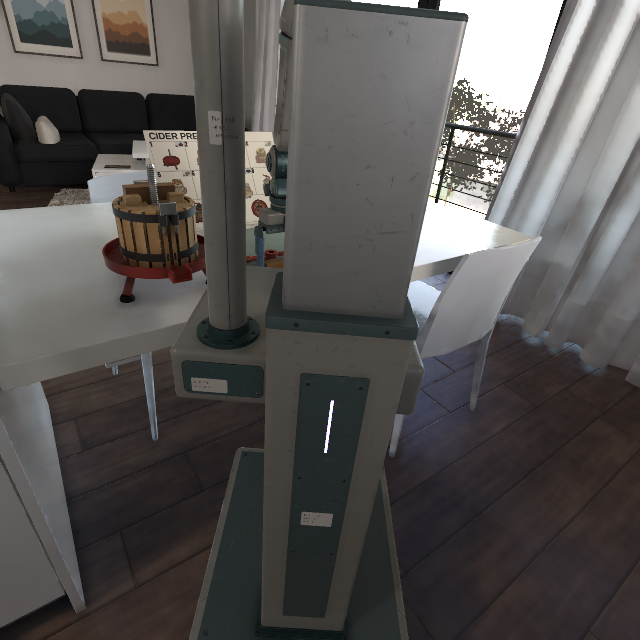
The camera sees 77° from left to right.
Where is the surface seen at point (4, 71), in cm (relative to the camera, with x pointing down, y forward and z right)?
(-253.5, 408.3, -321.8)

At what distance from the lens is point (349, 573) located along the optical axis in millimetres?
671

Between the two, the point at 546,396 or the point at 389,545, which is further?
the point at 546,396

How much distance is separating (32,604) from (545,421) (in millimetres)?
1834

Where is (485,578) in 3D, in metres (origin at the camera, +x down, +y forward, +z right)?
(0.742, 1.149, 0.475)

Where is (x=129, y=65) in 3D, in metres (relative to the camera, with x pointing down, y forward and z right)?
(-2.953, 4.645, -2.211)

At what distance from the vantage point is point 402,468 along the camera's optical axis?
1.456m

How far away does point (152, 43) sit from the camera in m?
4.663

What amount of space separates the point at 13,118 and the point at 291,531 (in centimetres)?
466.3

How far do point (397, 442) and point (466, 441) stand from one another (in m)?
0.328

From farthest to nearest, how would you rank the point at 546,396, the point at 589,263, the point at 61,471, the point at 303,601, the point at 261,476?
the point at 589,263, the point at 546,396, the point at 61,471, the point at 261,476, the point at 303,601

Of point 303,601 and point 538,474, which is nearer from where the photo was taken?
point 303,601

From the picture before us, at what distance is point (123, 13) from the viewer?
14.411 feet

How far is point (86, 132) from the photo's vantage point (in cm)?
453.6

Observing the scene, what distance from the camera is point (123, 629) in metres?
0.974

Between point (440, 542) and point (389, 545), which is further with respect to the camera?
point (440, 542)

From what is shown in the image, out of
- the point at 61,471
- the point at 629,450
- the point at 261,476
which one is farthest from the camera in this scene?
the point at 629,450

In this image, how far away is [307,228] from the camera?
383mm

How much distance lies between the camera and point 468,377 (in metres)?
1.956

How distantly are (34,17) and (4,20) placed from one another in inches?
10.45

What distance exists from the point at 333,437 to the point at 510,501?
1.180 m

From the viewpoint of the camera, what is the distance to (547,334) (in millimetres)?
2382

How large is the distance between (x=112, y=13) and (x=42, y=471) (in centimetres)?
525.7
